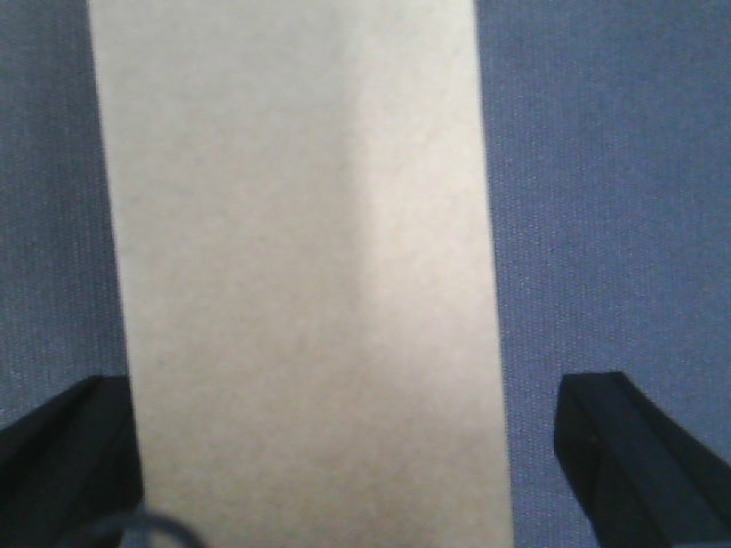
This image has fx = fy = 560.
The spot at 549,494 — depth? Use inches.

It's roughly 9.5 in from the lens.

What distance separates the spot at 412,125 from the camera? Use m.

Estimated at 0.083 m.

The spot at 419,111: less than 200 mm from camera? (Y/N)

Y

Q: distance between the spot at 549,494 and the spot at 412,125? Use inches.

Close to 8.4 in.

